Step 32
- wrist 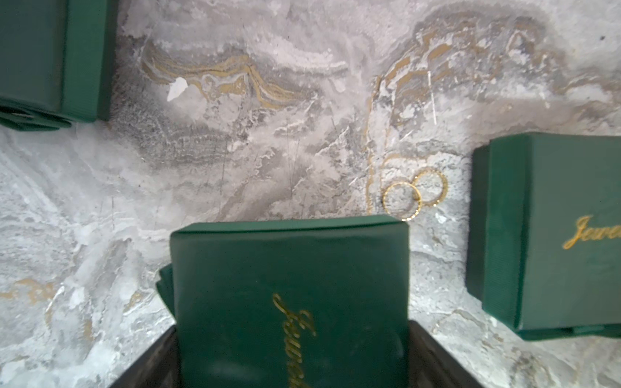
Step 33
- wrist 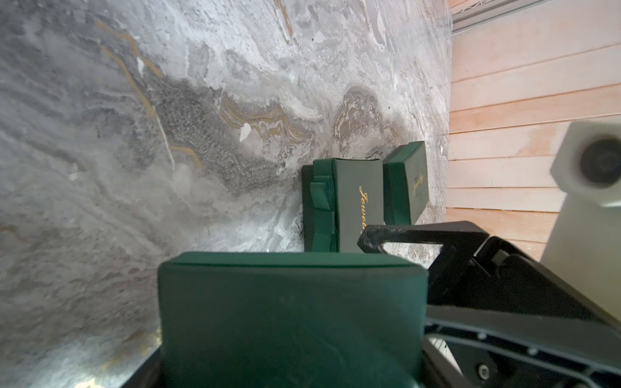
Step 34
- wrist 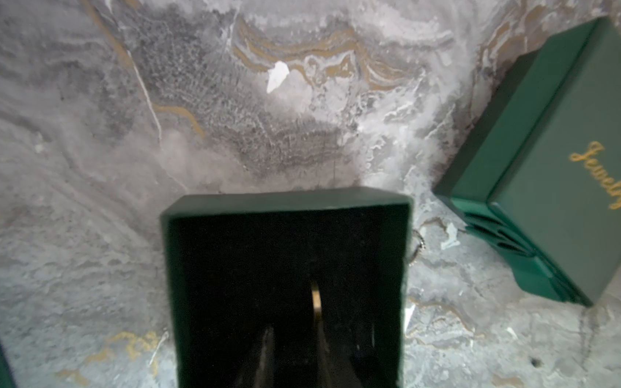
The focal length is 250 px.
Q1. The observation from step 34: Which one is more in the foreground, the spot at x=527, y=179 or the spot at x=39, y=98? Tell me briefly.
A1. Should be the spot at x=39, y=98.

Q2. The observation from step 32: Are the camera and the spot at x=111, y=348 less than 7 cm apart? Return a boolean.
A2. false

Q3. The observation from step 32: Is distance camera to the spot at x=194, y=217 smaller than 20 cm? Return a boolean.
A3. true

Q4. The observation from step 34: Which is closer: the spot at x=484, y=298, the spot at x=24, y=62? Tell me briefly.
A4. Looks like the spot at x=24, y=62.

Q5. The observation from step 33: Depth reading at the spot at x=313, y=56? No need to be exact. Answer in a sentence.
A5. The camera is 21 cm from the spot at x=313, y=56.

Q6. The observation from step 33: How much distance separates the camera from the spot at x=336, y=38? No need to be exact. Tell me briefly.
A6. 23 cm.

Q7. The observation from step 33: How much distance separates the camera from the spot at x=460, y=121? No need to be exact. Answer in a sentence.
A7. The camera is 66 cm from the spot at x=460, y=121.

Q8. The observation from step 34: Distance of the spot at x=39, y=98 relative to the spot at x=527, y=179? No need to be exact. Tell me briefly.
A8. Looks like 18 cm.

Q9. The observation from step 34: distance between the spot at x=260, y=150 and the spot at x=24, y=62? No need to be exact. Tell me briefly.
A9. About 8 cm apart.

